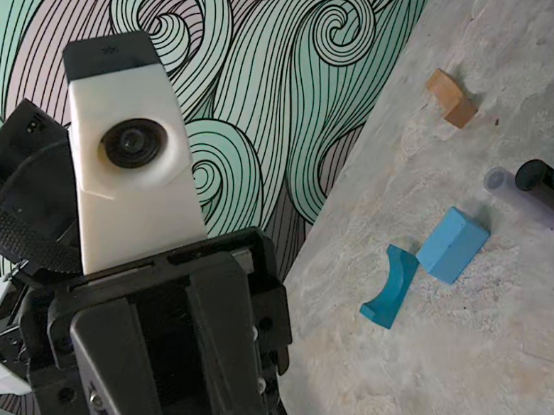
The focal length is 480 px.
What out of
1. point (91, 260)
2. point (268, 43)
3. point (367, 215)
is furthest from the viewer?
point (268, 43)

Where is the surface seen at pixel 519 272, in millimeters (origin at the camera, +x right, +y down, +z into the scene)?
(178, 43, 388)

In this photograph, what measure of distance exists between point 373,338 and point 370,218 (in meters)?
0.132

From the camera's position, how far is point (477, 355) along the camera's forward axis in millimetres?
397

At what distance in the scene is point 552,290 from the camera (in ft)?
1.192

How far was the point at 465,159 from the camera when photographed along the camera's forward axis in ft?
1.546

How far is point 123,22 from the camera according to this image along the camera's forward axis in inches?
23.59

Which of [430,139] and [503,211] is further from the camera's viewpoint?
[430,139]

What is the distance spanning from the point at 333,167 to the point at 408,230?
257 millimetres

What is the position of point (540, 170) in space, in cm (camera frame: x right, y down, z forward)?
(16.6, -2.4, 32.7)

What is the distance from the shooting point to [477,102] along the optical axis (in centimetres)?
48.3

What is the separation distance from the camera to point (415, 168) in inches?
20.94

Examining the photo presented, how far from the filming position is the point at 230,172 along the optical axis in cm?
70.1

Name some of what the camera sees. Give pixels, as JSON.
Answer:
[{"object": "pale lavender lipstick", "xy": [513, 194]}]

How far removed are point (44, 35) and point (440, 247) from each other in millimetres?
518

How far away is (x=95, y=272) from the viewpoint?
0.536 feet

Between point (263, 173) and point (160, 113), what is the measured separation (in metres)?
0.560
